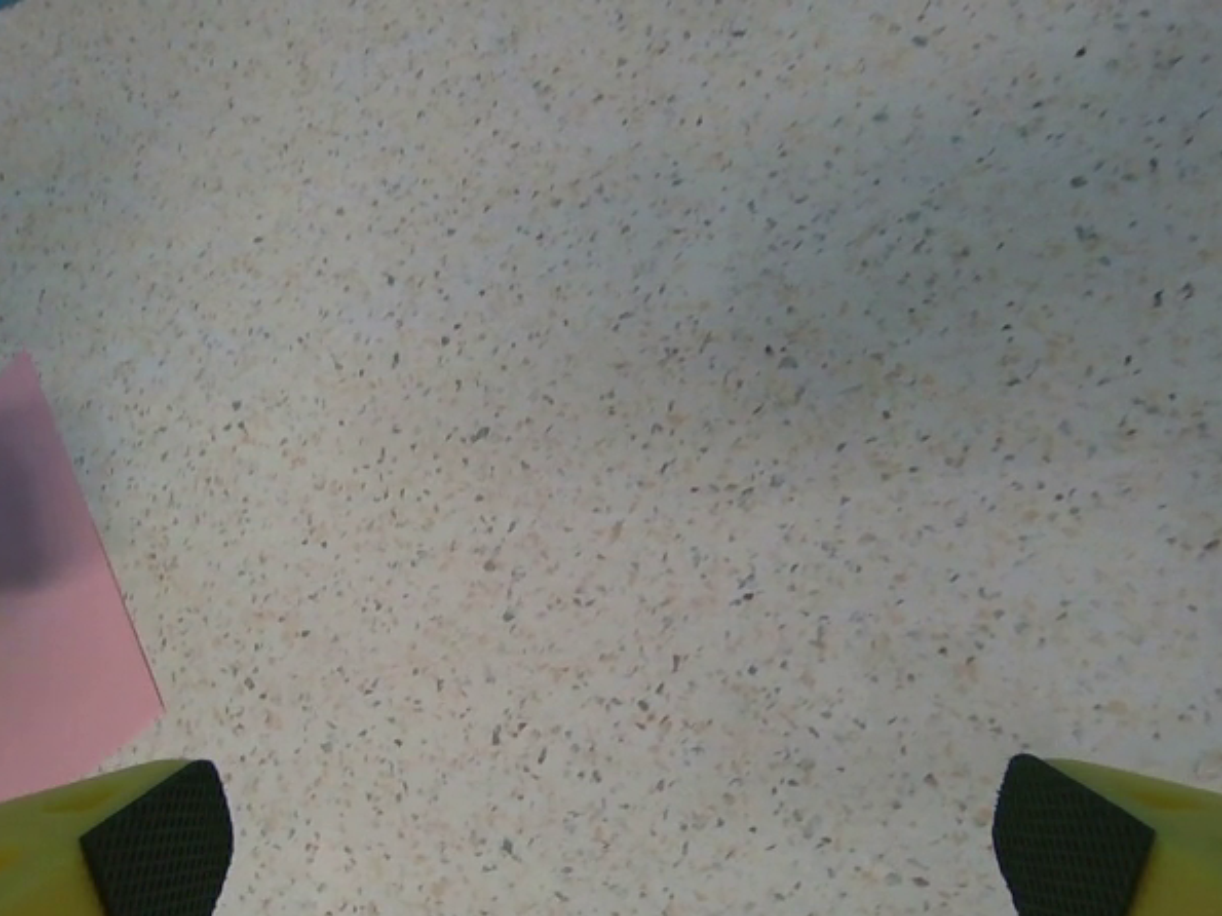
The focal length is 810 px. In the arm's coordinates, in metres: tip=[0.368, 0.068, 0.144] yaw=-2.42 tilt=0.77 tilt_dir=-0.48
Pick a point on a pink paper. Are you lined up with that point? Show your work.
Pink paper: pixel (44, 697)
Spot straight below the gripper: (779, 741)
Gap right in the picture ≈ -0.285 m
Gap up in the picture ≈ 0.014 m
Picture right, in the arm's axes = (cos(yaw), sin(yaw)) = (cos(-2.42), sin(-2.42)) = (-0.751, -0.661)
Picture up, in the arm's axes = (-sin(yaw), cos(yaw)) = (0.661, -0.751)
Move = gap right * picture right + gap up * picture up = -0.285 * (-0.751, -0.661) + 0.014 * (0.661, -0.751) = (0.223, 0.178) m
New position = tip + move = (0.368, 0.068) + (0.223, 0.178) = (0.591, 0.246) m
Length of the move = sqrt(0.223^2 + 0.178^2) = 0.285 m
Lined up (within 0.02 m)? 0.285 >= 0.02, so no
